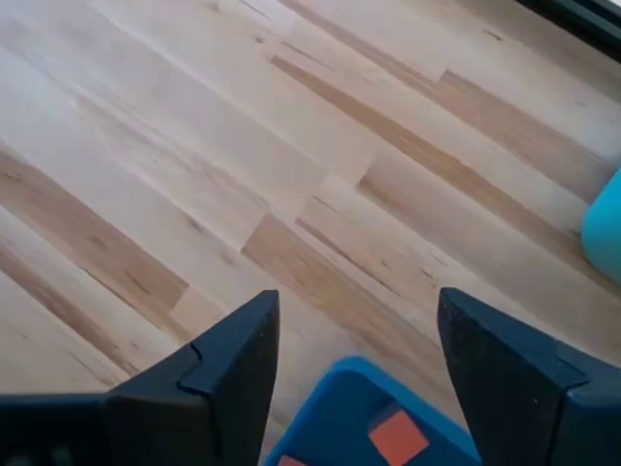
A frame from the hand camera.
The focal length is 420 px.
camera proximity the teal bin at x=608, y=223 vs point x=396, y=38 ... teal bin at x=608, y=223
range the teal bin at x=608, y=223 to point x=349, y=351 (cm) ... 19.0
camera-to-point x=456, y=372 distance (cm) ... 9.4
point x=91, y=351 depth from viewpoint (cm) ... 34.5
